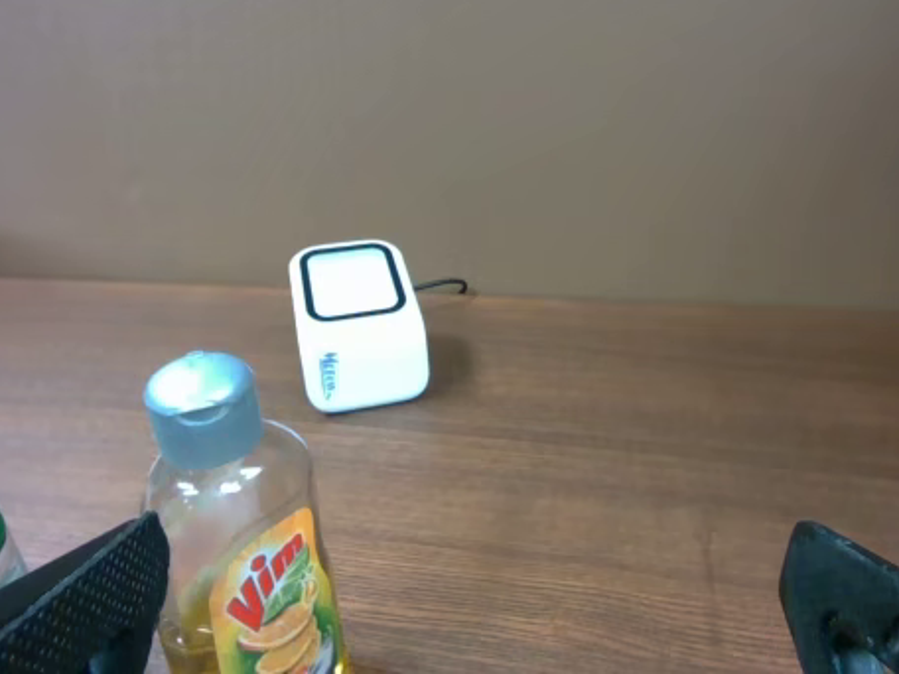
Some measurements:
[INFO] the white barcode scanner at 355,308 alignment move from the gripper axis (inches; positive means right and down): [-3.5, 4.5]
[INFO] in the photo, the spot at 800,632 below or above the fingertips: below
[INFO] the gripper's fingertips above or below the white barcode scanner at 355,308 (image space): below
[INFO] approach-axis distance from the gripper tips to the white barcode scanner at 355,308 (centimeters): 35.3
